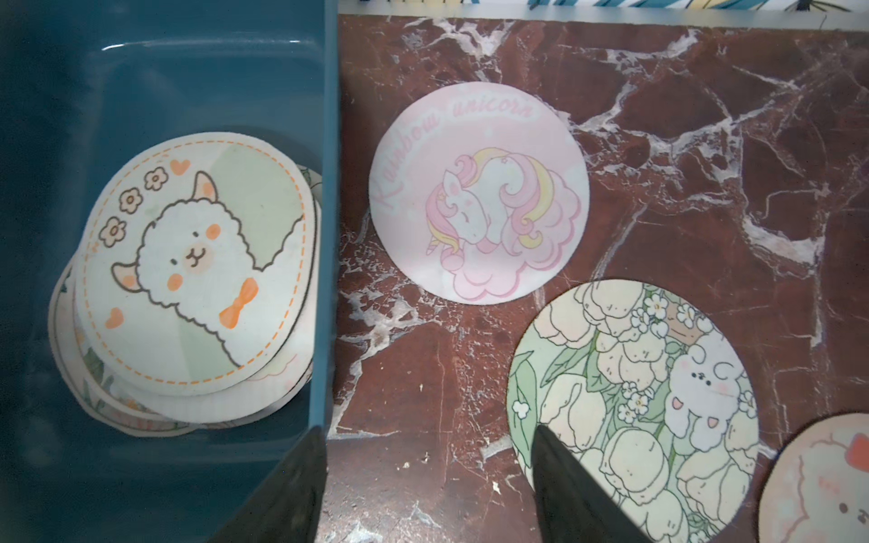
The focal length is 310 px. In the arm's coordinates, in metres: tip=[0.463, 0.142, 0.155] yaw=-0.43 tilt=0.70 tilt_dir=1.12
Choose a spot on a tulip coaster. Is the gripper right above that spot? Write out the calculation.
Tulip coaster: at (630, 399)
Going straight down, the gripper lands at: (424, 384)
Gap right in the image ≈ 0.154 m
Gap up in the image ≈ -0.009 m
Image right, in the arm's axes = (cos(yaw), sin(yaw)) = (cos(-0.43), sin(-0.43)) = (0.909, -0.417)
Image up, in the arm's axes = (-sin(yaw), cos(yaw)) = (0.417, 0.909)
Move = gap right * image right + gap up * image up = 0.154 * (0.909, -0.417) + (-0.009) * (0.417, 0.909) = (0.136, -0.072) m
New position = tip + move = (0.463, 0.142) + (0.136, -0.072) = (0.599, 0.070) m
Length of the move = sqrt(0.136^2 + (-0.072)^2) = 0.154 m
Lined up (within 0.02 m)? 0.154 >= 0.02, so no
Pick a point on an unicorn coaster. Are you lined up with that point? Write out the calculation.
Unicorn coaster: at (479, 193)
Going straight down, the gripper lands at: (424, 384)
Gap right in the image ≈ 0.045 m
Gap up in the image ≈ 0.142 m
Image right, in the arm's axes = (cos(yaw), sin(yaw)) = (cos(-0.43), sin(-0.43)) = (0.909, -0.417)
Image up, in the arm's axes = (-sin(yaw), cos(yaw)) = (0.417, 0.909)
Move = gap right * image right + gap up * image up = 0.045 * (0.909, -0.417) + 0.142 * (0.417, 0.909) = (0.100, 0.110) m
New position = tip + move = (0.463, 0.142) + (0.100, 0.110) = (0.563, 0.252) m
Length of the move = sqrt(0.100^2 + 0.110^2) = 0.149 m
Lined up (within 0.02 m)? 0.149 >= 0.02, so no
